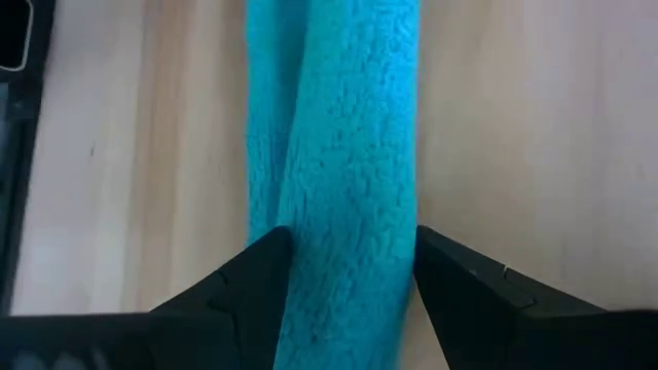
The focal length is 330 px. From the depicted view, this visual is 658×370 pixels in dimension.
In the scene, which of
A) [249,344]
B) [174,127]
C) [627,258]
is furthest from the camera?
[174,127]

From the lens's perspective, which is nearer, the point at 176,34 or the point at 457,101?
the point at 457,101

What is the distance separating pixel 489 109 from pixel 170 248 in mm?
131

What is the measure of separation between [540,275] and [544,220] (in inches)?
0.63

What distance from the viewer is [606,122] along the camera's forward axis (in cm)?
9.5

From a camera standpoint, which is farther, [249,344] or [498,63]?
[498,63]

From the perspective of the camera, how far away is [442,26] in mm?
114

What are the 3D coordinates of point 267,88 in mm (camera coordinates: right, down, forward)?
(-21, -34, 119)

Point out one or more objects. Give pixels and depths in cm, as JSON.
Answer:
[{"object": "roll", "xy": [344, 206], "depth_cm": 9.5}]

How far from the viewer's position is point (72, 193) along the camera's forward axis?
6.31 inches

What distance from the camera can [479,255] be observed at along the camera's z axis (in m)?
0.083

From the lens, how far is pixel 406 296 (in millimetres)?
96

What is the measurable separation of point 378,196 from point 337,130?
0.074 feet

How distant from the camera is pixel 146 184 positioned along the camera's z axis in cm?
14.6

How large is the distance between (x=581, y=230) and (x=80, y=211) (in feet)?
0.655

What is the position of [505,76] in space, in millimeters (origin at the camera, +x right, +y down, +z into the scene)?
(56, -34, 106)

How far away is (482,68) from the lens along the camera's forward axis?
108 mm

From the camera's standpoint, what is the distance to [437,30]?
11.4 cm
